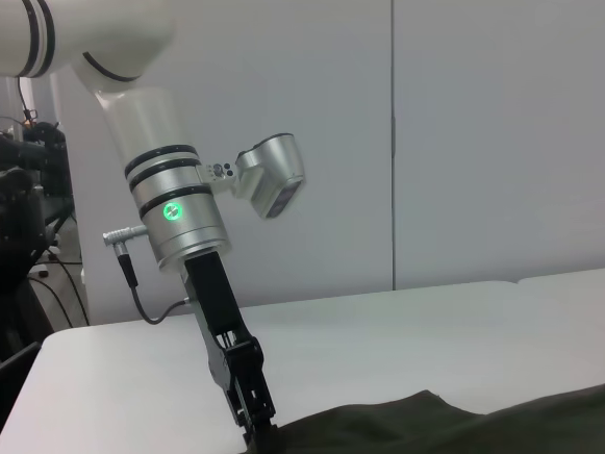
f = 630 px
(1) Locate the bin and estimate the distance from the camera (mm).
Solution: I don't see the bin anywhere in the frame.
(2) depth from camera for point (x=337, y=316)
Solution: ~761 millimetres
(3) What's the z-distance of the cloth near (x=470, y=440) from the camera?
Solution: ~476 millimetres
